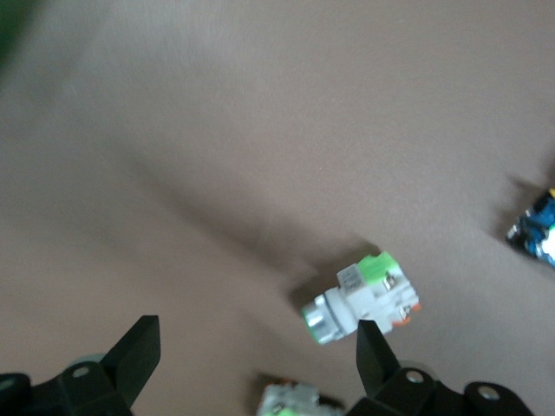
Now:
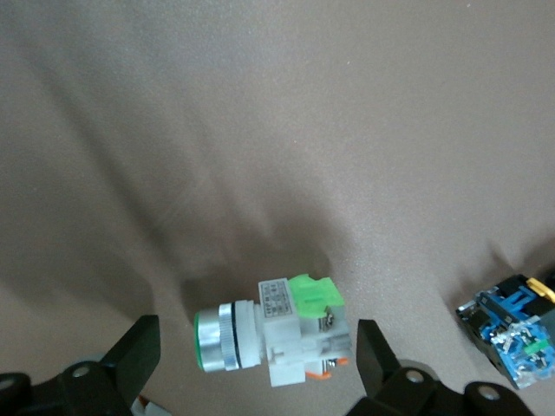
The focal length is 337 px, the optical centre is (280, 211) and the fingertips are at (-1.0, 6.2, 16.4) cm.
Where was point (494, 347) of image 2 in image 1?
[542, 257]
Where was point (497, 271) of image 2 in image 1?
[527, 195]
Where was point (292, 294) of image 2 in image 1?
[361, 272]
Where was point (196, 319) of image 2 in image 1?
[302, 312]
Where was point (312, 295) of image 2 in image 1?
[375, 268]
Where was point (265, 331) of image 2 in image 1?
[349, 303]
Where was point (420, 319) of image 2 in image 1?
[474, 256]
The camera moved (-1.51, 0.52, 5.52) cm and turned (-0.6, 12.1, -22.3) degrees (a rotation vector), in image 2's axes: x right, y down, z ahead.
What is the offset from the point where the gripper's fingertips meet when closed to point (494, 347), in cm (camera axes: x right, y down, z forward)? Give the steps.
Match in image 1: (542, 257)
Lens distortion: small
Without the rotation = (542, 257) rotated by (0.6, -12.1, 22.3) degrees = (413, 320)
Shift in x = 413 - 494 = -81 px
Pixels from centre = 413 - 280 = 133 px
Depth = (focal length · move right - pixels from centre · move ahead) / shift = (337 · (-1.51) - 133 · 5.52) / (-81) = (-508.87 - 734.16) / (-81) = -1243.03 / (-81) = 15.3 cm
Right of the camera ≈ 9.9 cm
Down from the camera ≈ 6.2 cm
From the fingertips = (right, down, depth) - fingertips = (9.9, 6.2, 15.3) - (-1.0, 6.2, 16.4) = (10.9, 0.0, -1.1) cm
Would closing now pinch that exact spot? no
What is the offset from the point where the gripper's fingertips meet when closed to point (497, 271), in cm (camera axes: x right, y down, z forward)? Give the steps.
Match in image 1: (527, 195)
Lens distortion: small
Without the rotation = (527, 195) rotated by (0.6, -12.1, 22.3) degrees = (422, 265)
Shift in x = 422 - 497 = -75 px
Pixels from centre = 422 - 280 = 142 px
Depth = (focal length · move right - pixels from centre · move ahead) / shift = (337 · (-1.51) - 142 · 5.52) / (-75) = (-508.87 - 783.84) / (-75) = -1292.71 / (-75) = 17.2 cm
Right of the camera = (x - centre x) · depth / focal length = (497 - 280) · 17.2 / 337 = 11.1 cm
Down from the camera = (y - centre y) · depth / focal length = (271 - 211) · 17.2 / 337 = 3.1 cm
From the fingertips = (right, down, depth) - fingertips = (11.1, 3.1, 17.2) - (-1.0, 6.2, 16.4) = (12.1, -3.1, 0.8) cm
Would closing now pinch that exact spot? no
